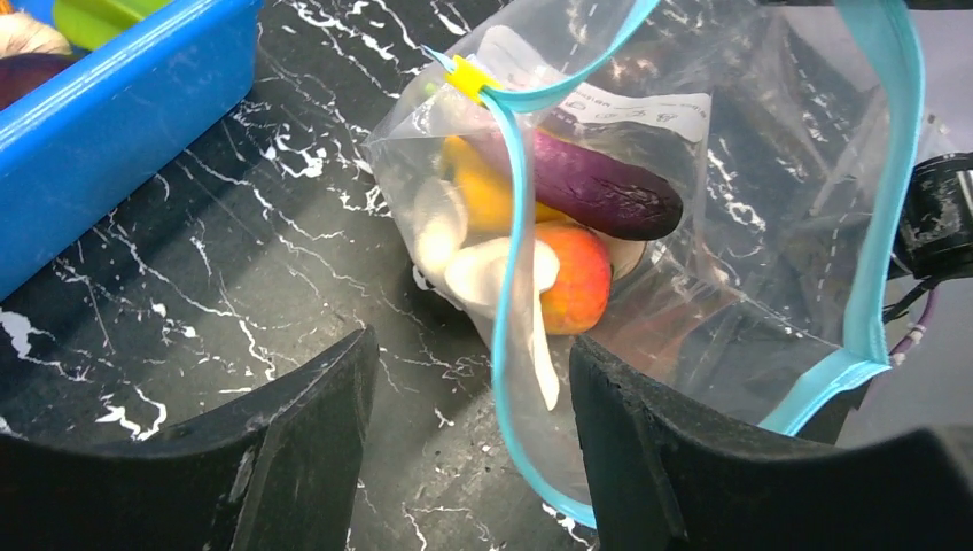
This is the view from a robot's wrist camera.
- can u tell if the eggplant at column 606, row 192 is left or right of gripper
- right
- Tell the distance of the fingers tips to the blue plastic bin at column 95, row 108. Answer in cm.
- 18.6 cm
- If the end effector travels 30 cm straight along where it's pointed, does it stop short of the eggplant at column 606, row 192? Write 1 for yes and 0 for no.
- 0
